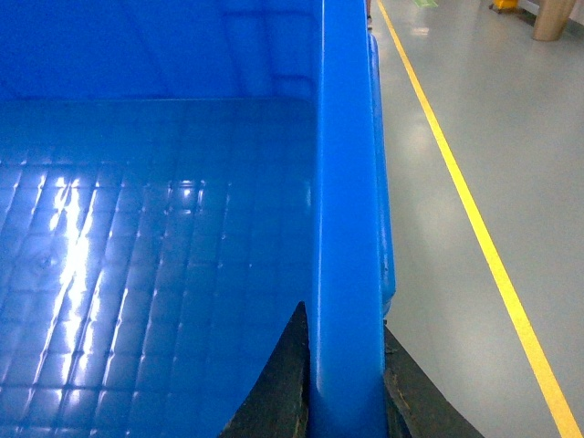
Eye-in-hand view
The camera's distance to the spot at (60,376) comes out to 23.3 cm.
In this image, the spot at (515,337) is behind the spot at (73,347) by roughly 96.4 cm.
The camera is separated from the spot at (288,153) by 29.2 cm.
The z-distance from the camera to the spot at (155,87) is 31.2 cm.
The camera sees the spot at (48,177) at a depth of 29.4 cm.
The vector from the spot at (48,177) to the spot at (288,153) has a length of 19.6 cm.
